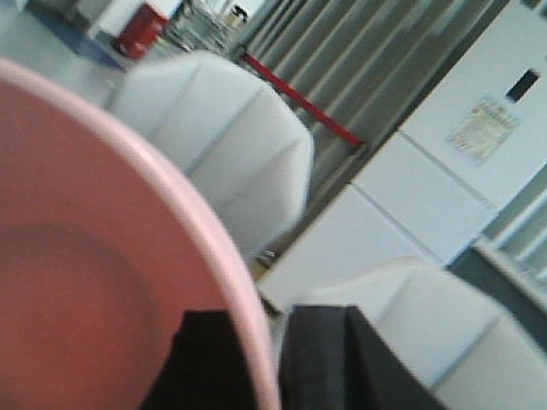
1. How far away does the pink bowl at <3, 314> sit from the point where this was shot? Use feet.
approximately 0.5 feet
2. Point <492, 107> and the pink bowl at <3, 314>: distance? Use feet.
approximately 9.5 feet
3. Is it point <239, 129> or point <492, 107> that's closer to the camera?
point <239, 129>
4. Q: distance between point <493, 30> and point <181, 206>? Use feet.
approximately 9.8 feet
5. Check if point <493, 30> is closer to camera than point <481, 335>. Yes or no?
no
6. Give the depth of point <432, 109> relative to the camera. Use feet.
approximately 9.5 feet
